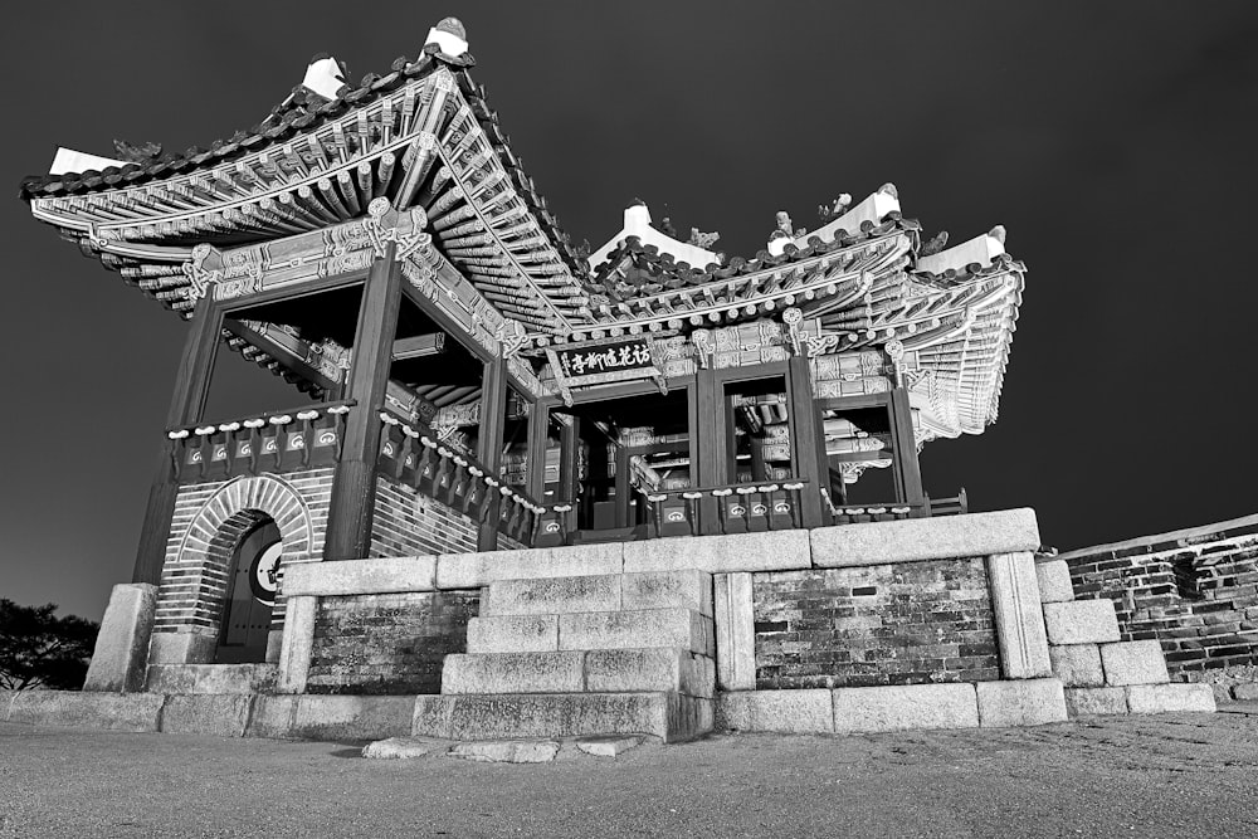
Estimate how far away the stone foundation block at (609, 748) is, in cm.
450.4
